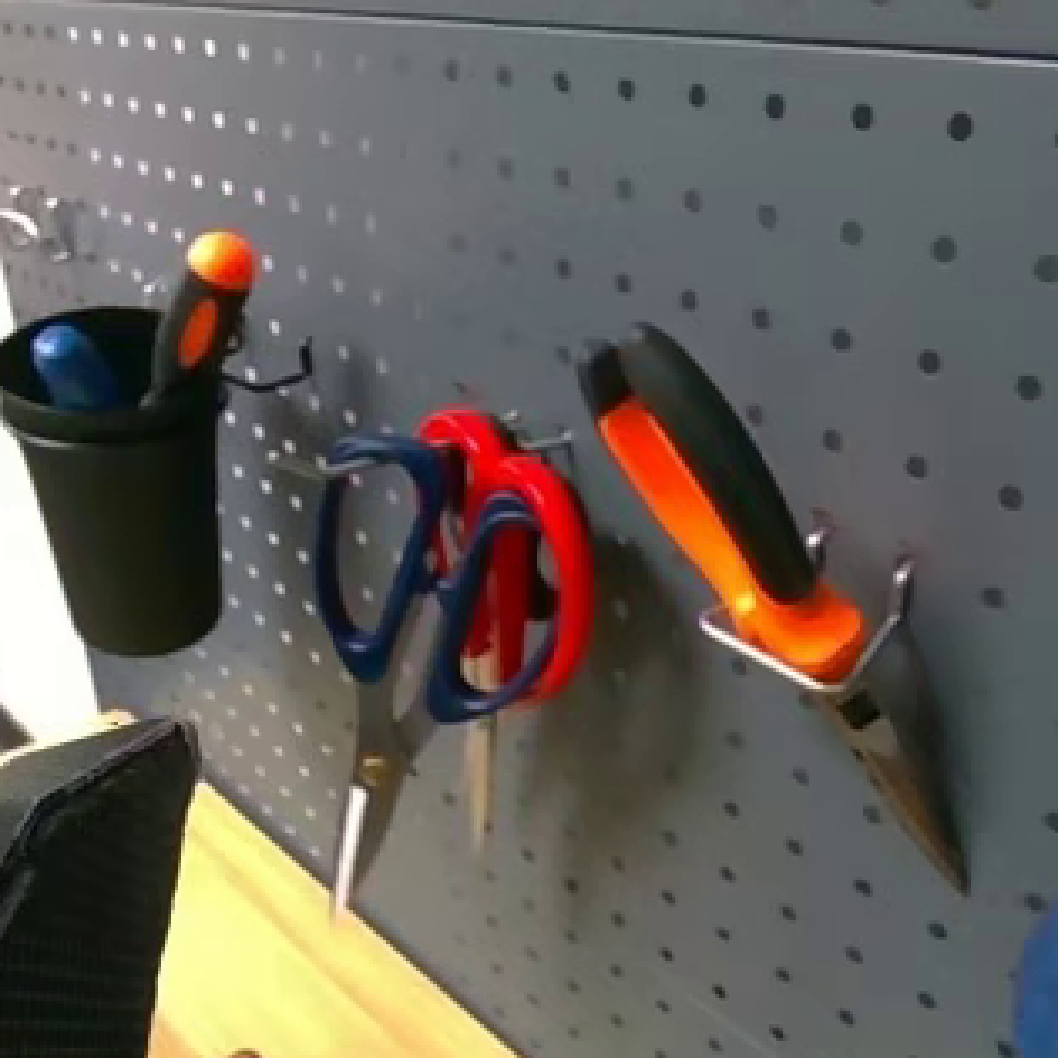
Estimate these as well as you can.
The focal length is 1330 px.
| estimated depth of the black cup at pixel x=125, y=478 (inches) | 17 |
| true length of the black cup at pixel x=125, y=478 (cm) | 13 |
